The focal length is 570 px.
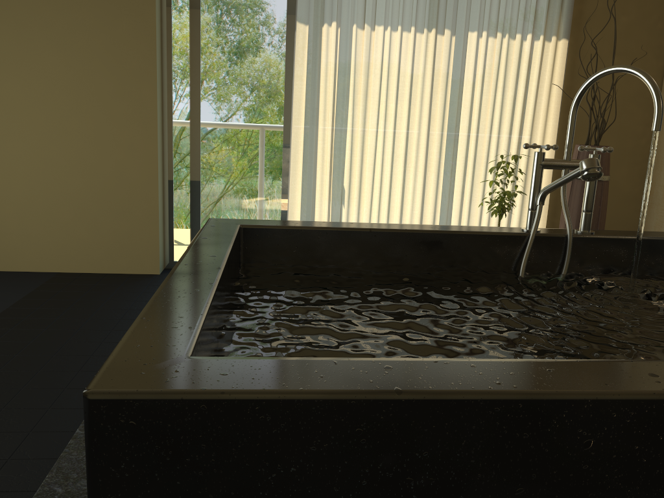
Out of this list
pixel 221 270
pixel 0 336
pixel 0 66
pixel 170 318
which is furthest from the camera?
pixel 0 66

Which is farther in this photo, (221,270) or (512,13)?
(512,13)

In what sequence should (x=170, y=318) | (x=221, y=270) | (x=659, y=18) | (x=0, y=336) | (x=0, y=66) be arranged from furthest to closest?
(x=659, y=18) > (x=0, y=66) > (x=0, y=336) > (x=221, y=270) > (x=170, y=318)

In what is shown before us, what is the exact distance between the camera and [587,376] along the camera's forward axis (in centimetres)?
68

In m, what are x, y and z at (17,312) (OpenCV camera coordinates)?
(-1.61, 0.37, 2.95)

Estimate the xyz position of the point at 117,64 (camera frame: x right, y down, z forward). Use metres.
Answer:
(-1.31, -1.07, 3.50)

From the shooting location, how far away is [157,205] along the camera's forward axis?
12.1ft

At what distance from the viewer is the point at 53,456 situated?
174cm

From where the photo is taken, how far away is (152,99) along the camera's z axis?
356cm

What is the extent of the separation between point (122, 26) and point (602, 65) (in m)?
3.05

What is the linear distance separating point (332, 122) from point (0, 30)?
2.04m

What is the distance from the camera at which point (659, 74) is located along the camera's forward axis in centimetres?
381

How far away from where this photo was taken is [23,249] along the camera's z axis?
3676 millimetres

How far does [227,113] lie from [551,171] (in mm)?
2184

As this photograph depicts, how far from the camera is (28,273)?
12.1 ft

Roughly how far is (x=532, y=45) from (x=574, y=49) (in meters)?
0.31

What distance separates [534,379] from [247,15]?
138 inches

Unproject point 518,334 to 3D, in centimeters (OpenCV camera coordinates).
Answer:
(37, 18, 113)

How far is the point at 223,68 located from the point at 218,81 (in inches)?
3.4

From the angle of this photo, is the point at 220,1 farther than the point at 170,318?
Yes

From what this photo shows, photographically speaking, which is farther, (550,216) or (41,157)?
(550,216)

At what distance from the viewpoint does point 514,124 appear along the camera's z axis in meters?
3.74

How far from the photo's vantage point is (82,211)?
3661 millimetres
